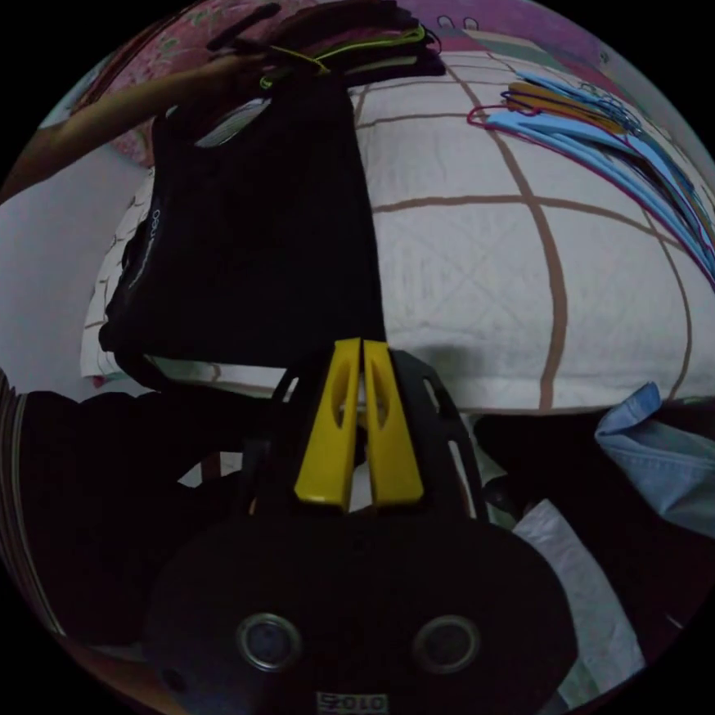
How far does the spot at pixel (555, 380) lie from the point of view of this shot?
6.8 in

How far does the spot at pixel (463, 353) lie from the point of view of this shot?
7.5 in

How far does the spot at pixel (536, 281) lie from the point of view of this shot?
6.0 in

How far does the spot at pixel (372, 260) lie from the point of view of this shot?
8.1 in

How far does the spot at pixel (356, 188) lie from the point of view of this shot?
8.6 in

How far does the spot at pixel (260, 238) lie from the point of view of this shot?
9.3 in

